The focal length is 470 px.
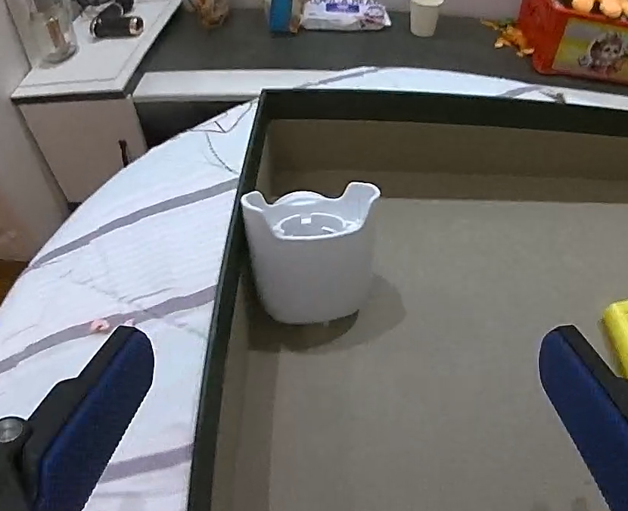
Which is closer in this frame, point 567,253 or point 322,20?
point 567,253

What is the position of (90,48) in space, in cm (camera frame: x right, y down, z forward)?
(-49.9, -43.4, 86.3)

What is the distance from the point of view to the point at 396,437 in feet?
0.58

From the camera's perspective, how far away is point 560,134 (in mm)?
224

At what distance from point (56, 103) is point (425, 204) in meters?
0.86

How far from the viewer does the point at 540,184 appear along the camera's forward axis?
24.5 centimetres

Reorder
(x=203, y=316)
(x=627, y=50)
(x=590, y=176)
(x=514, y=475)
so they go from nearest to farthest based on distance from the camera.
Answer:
(x=514, y=475) → (x=203, y=316) → (x=590, y=176) → (x=627, y=50)

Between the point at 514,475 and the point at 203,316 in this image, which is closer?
the point at 514,475

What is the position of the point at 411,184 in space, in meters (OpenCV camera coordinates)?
(0.054, -0.039, 0.250)

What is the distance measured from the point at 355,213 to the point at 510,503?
13.6 centimetres

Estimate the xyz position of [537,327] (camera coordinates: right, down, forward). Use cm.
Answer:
(10.4, 3.6, 20.1)

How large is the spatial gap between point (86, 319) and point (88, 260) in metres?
0.04

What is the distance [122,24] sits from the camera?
2.819ft

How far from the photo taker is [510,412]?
7.07 inches

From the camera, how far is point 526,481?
0.16 meters

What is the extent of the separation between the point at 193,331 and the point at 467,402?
0.12 meters

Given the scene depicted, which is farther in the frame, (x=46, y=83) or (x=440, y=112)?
(x=46, y=83)

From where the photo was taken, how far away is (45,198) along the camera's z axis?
39.41 inches

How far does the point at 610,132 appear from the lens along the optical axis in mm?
219

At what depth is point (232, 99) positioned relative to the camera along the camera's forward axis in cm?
81.6

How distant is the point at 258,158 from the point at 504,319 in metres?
0.14

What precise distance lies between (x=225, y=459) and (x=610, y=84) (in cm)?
105.8

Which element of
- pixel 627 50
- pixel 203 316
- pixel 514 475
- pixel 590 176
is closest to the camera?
pixel 514 475
